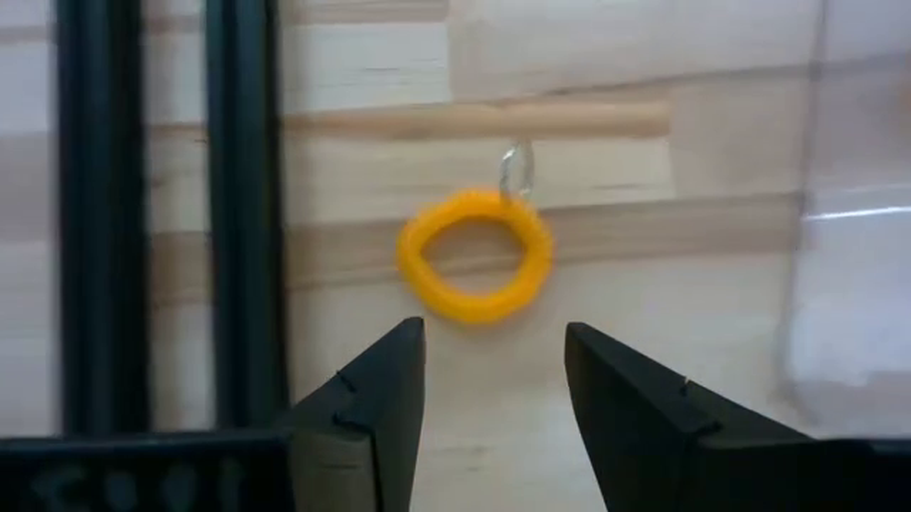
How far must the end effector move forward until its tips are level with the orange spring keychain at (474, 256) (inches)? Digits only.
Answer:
3.0
